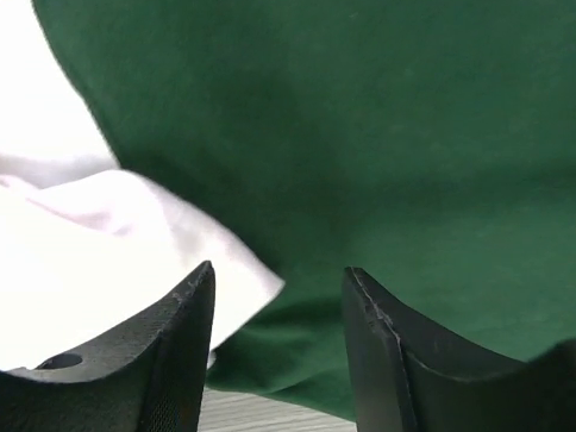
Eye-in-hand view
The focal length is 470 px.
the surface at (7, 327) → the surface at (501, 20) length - 20.1 cm
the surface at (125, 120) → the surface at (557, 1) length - 14.9 cm
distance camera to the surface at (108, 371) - 6.4 cm
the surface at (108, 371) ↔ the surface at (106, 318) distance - 11.4 cm
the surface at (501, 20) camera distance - 14.2 cm
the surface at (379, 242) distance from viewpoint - 17.2 cm
